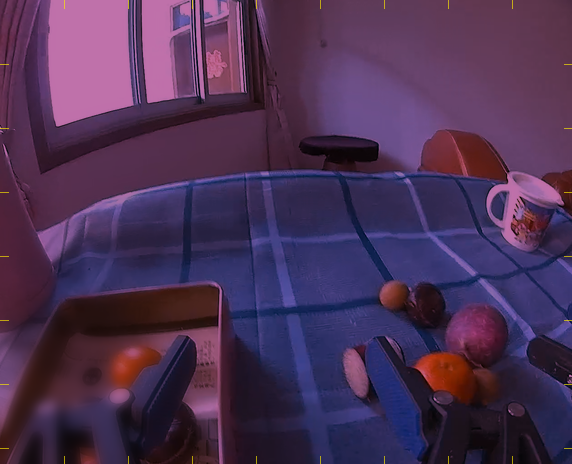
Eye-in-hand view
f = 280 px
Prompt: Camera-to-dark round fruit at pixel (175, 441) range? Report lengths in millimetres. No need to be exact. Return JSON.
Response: {"value_mm": 109}

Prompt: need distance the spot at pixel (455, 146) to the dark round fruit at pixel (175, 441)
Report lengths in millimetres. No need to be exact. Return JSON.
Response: {"value_mm": 1507}

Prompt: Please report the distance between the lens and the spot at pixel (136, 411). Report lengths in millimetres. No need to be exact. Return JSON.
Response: {"value_mm": 59}

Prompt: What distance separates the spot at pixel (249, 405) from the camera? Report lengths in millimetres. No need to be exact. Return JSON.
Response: {"value_mm": 153}

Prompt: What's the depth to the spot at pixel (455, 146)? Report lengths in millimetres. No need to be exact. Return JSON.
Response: {"value_mm": 1174}

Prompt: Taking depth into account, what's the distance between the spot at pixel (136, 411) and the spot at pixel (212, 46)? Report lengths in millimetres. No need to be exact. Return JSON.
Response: {"value_mm": 2290}

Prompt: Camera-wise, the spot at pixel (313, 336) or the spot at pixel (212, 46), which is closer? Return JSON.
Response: {"value": "spot at pixel (313, 336)"}

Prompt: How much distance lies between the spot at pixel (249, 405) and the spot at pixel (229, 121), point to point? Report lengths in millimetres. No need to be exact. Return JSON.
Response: {"value_mm": 1968}

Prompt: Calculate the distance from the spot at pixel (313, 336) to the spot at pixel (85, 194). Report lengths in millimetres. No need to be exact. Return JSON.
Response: {"value_mm": 1153}

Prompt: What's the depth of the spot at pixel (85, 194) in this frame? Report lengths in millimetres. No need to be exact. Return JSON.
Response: {"value_mm": 938}

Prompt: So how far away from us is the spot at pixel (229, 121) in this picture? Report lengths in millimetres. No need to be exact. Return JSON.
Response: {"value_mm": 1859}

